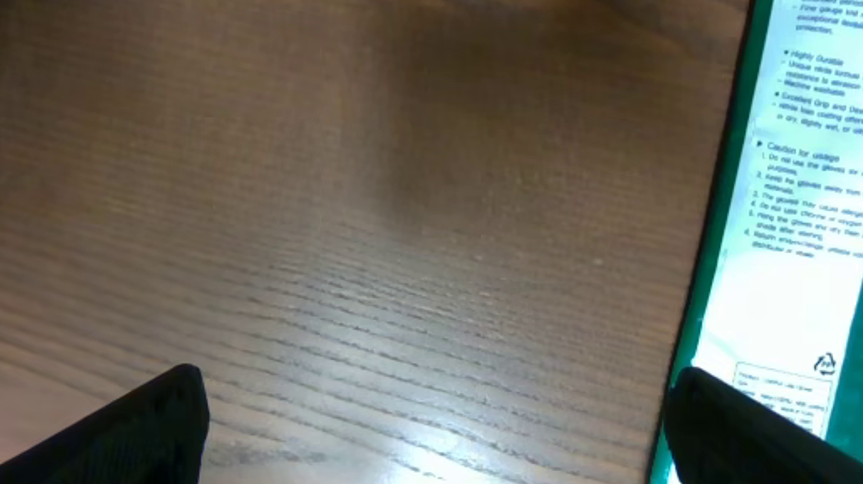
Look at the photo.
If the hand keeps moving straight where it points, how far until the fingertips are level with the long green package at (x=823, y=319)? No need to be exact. 3 in.
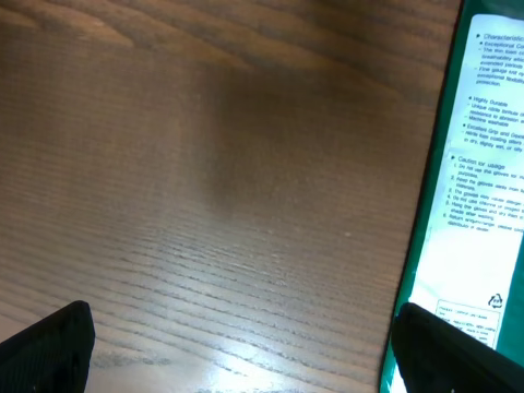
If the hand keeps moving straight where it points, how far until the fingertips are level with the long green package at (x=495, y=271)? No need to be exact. 3 in.
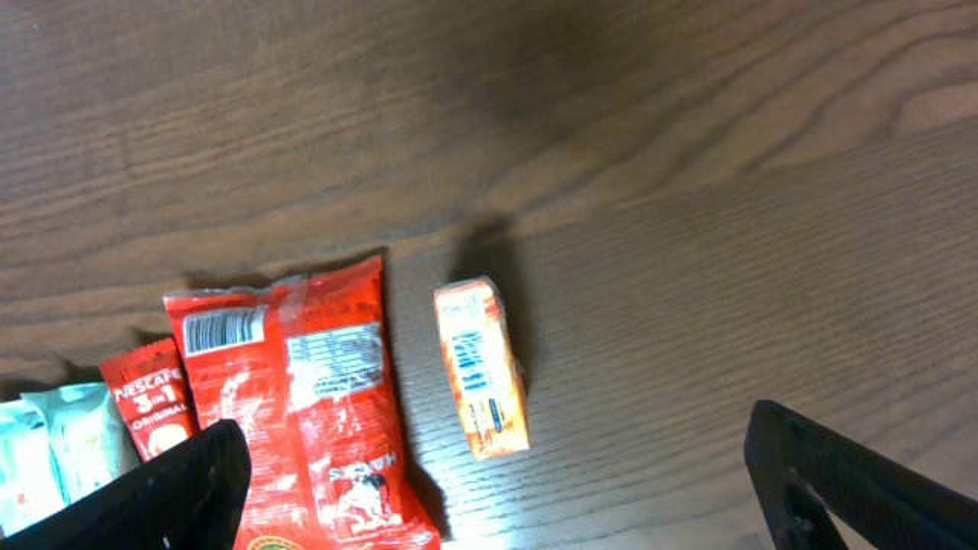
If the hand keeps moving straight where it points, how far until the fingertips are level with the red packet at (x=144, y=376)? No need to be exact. 5 in.
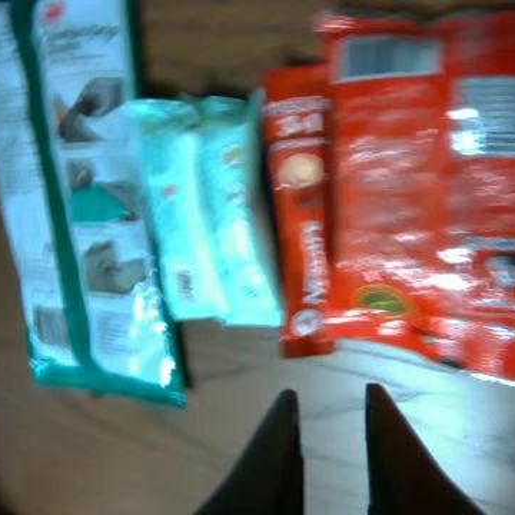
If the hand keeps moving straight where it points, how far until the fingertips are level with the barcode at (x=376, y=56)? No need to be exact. 6 in.
